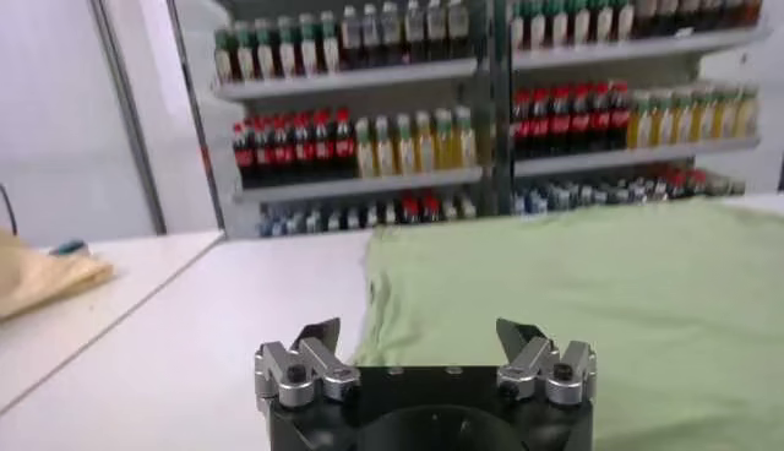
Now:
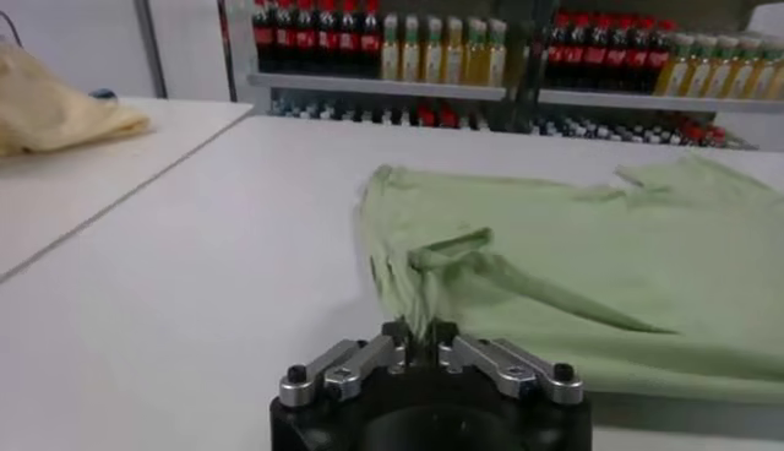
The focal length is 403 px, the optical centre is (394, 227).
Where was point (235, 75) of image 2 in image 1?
[221, 198]
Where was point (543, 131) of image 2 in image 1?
[527, 202]
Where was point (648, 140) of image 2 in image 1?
[633, 193]
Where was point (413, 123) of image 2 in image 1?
[398, 214]
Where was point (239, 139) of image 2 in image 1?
[203, 272]
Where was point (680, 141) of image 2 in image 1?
[665, 189]
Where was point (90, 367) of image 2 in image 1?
out of view
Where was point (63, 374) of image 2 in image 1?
out of view
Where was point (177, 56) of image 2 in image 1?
[170, 187]
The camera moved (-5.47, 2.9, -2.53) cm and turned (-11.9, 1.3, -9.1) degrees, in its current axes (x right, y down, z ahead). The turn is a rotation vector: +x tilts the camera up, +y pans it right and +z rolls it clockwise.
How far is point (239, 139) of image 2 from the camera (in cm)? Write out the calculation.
Same point in image 1: (203, 272)
Lens distortion: small
Corrected for the turn = (203, 272) rotated by (11.9, -1.3, 9.1) degrees = (192, 156)
Parallax in x = 192 − 239 = -47 px
Pixels from centre = 192 − 394 = -202 px
Depth = (focal length × move right − pixels from centre × move ahead) / parallax = (403 × (-5.47) − (-202) × (-2.53)) / (-47) = (-2204.41 − 511.06) / (-47) = -2715.47 / (-47) = 57.8 cm
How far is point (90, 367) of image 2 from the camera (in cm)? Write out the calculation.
Same point in image 1: out of view, so can't triangulate
Estimated depth ≈ 23.2 cm
